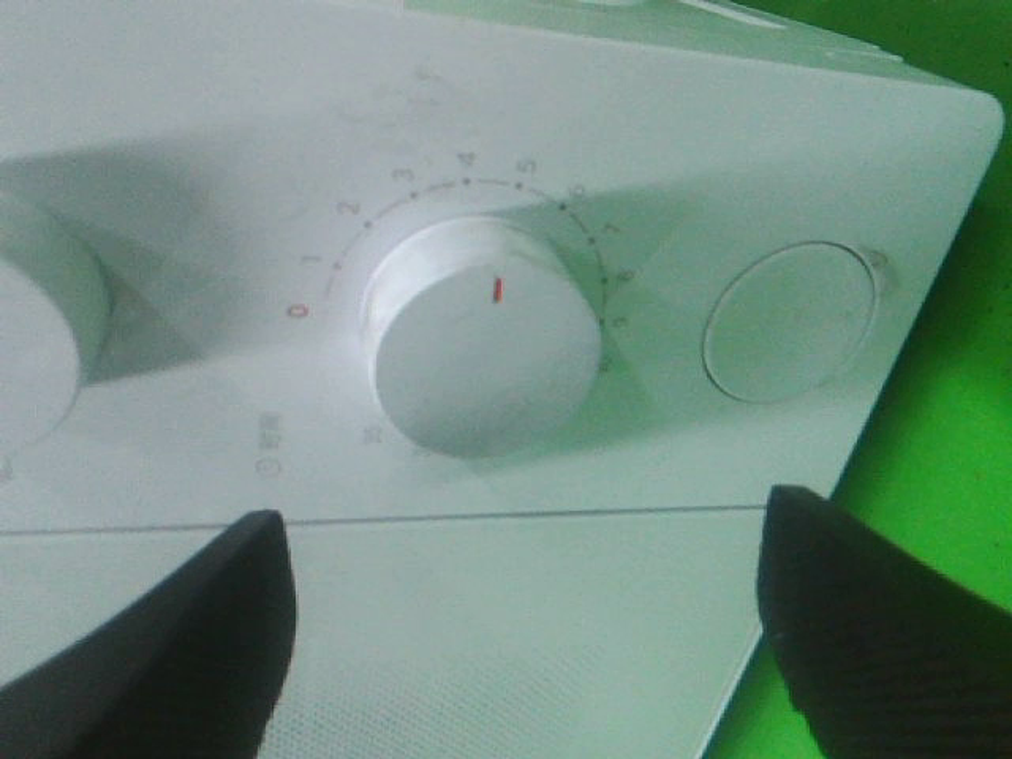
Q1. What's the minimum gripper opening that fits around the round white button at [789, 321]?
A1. 3.4 cm

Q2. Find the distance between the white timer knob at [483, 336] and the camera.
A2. 11.9 cm

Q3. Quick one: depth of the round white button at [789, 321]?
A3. 14.9 cm

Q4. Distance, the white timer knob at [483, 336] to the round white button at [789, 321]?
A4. 6.4 cm

